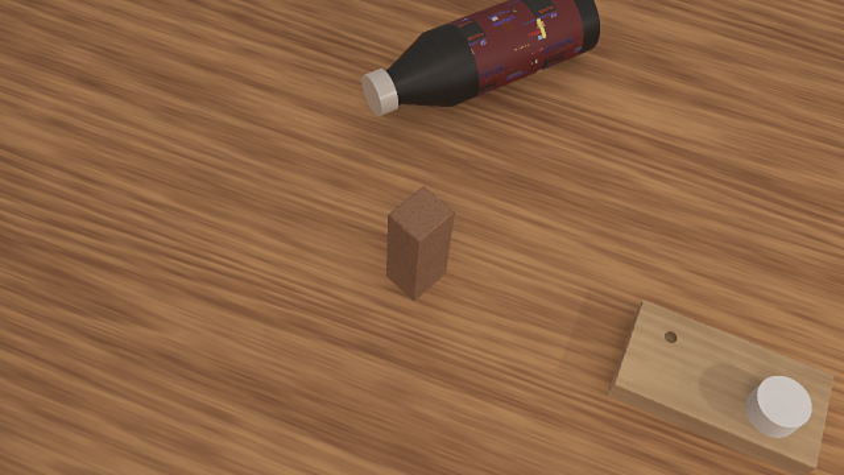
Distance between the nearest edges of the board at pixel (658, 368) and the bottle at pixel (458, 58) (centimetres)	18.6
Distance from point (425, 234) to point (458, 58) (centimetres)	15.9
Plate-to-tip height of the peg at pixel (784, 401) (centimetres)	1.8
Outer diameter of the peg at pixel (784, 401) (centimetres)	3.1
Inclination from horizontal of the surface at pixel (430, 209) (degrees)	0
